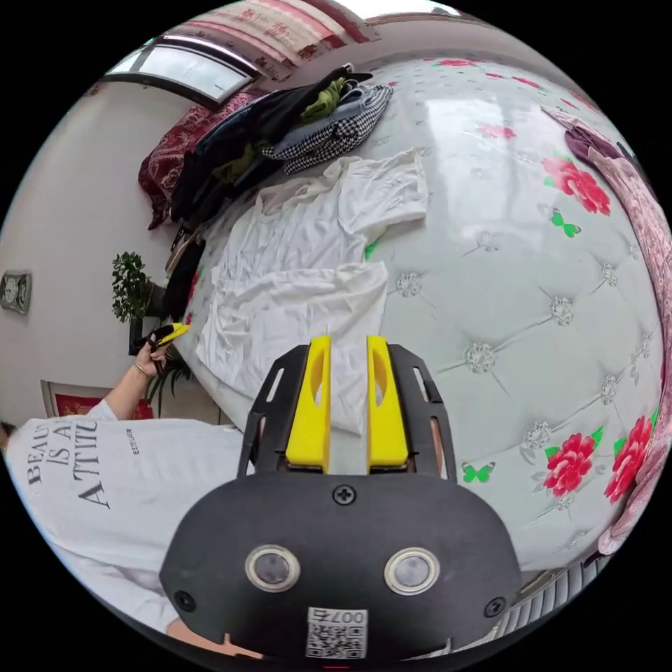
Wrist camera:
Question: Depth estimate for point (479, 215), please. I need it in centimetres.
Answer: ~18.0 cm

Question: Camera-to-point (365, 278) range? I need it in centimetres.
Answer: ~25.8 cm

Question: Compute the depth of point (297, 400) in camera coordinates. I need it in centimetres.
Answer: ~7.9 cm

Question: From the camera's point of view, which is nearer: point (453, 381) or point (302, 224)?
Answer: point (453, 381)

